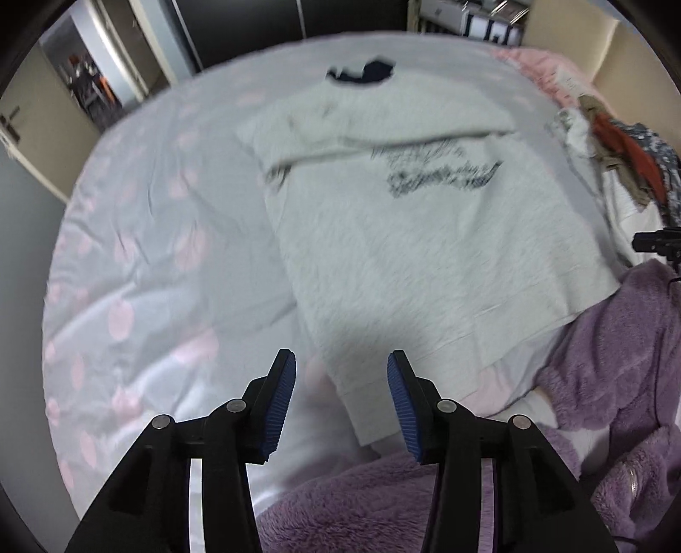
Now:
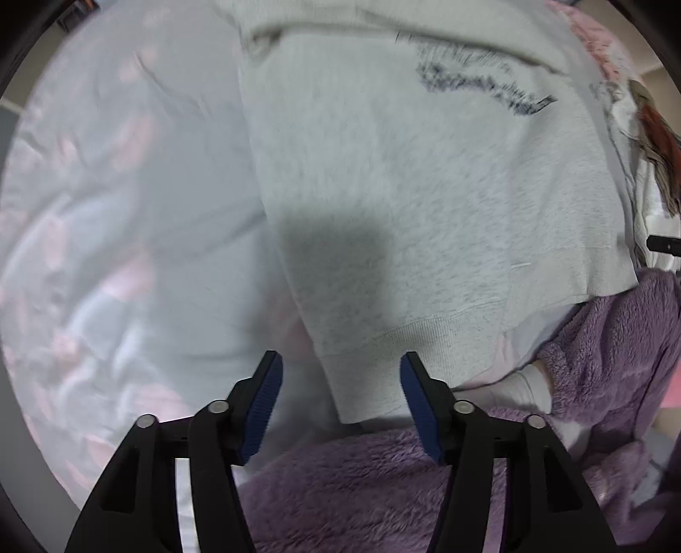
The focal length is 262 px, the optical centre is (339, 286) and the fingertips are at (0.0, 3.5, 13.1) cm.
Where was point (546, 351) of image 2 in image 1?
[542, 375]
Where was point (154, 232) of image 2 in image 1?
[216, 316]
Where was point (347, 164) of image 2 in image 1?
[347, 263]
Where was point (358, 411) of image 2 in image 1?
[372, 435]
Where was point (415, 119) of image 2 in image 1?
[386, 224]
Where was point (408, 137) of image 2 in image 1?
[383, 237]
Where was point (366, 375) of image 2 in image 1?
[375, 406]
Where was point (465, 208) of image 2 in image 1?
[427, 277]
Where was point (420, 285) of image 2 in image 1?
[407, 336]
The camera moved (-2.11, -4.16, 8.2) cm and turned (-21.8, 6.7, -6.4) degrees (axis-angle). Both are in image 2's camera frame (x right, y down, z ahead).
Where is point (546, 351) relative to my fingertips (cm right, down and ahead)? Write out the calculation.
In image 1: (542, 375)
Lens distortion: too large to triangulate
Depth ~ 21.7 cm
Right of the camera ~ 23.0 cm
Down from the camera ~ 7.2 cm
Offset = (right, down, depth) - fingertips = (23.0, 7.2, 21.7) - (0.0, 3.5, 13.1) = (23.0, 3.7, 8.6) cm
Between the fingers? no
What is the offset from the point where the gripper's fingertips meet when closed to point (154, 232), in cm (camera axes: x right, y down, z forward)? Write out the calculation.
In image 1: (216, 316)
Lens distortion: too large to triangulate
Depth ~ 18.2 cm
Right of the camera ~ -16.1 cm
Down from the camera ~ -4.7 cm
Offset = (right, down, depth) - fingertips = (-16.1, -4.7, 18.2) - (0.0, 3.5, 13.1) = (-16.1, -8.2, 5.1) cm
Between the fingers? no
